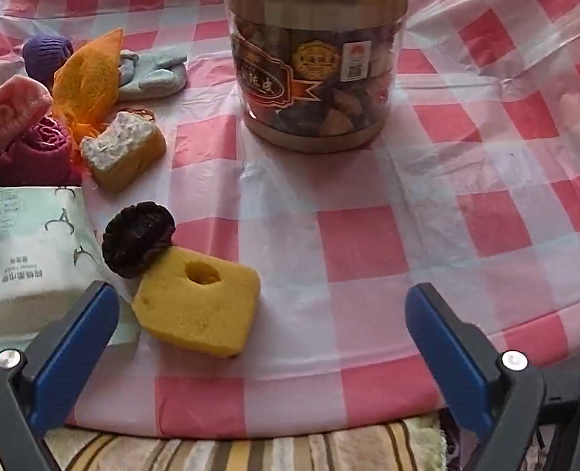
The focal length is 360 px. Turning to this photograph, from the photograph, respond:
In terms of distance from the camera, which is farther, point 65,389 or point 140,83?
point 140,83

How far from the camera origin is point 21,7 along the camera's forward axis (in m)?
0.365

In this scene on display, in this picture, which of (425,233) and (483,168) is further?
(483,168)

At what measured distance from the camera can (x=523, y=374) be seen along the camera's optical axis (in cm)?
6.7

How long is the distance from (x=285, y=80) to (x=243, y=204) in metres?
0.094

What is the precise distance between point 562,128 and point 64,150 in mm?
475

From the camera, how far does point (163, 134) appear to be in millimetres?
300

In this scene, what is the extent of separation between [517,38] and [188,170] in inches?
14.85

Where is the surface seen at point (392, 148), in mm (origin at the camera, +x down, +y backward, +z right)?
(-71, -286, 87)

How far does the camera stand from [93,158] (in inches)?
9.86

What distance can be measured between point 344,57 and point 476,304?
0.606 ft

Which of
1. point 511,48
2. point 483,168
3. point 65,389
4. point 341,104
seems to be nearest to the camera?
point 65,389

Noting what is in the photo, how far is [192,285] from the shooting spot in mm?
194

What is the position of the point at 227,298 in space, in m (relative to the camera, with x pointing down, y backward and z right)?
(0.035, -0.191, -0.033)

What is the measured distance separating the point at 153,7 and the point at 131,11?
3.6cm

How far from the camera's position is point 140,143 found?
0.856ft

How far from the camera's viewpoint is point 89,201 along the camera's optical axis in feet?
0.860

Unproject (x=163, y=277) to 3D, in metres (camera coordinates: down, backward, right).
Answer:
(0.026, -0.195, -0.072)

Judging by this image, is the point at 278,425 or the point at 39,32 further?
the point at 39,32

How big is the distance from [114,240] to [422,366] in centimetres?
19.9

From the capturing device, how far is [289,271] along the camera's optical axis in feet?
0.764

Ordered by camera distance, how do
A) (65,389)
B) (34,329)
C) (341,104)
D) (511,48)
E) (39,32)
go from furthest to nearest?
(39,32) → (511,48) → (341,104) → (34,329) → (65,389)

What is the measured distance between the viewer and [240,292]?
193 mm
